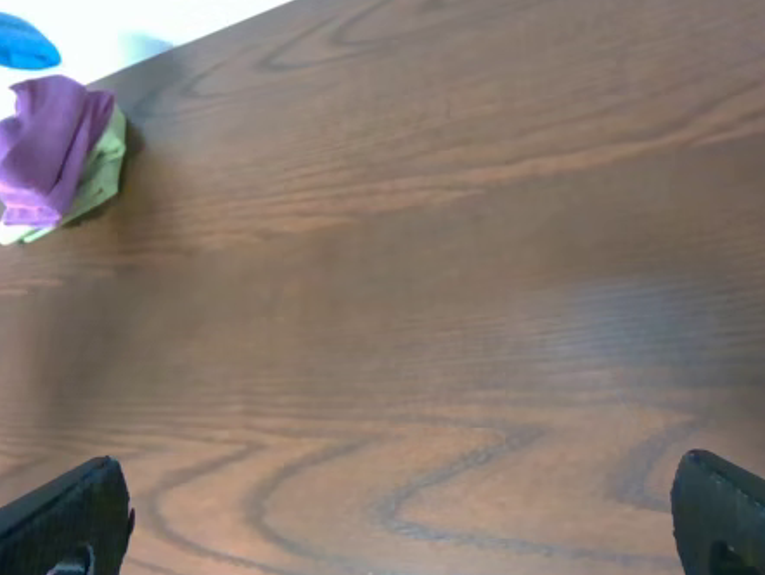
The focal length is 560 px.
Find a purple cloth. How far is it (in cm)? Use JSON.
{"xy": [23, 163], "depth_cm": 56.6}
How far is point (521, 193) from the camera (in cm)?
40.1
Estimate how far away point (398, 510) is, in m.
0.33
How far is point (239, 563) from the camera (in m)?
0.36
